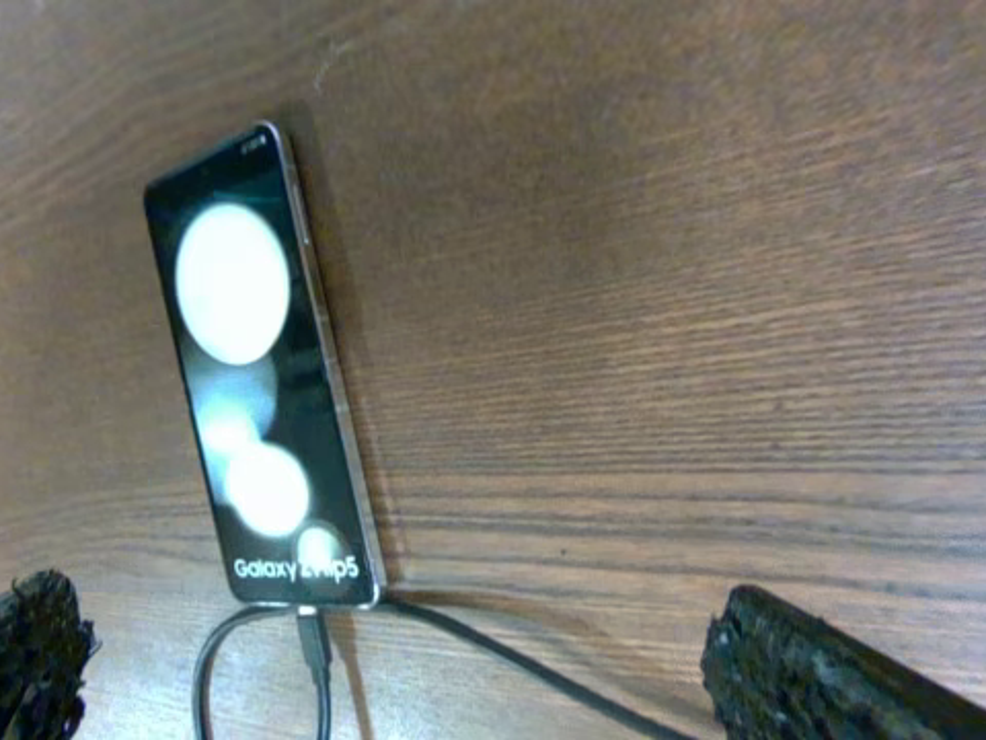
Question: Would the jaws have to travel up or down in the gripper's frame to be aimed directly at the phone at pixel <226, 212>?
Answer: Up.

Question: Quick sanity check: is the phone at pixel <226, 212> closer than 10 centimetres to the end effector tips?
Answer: No.

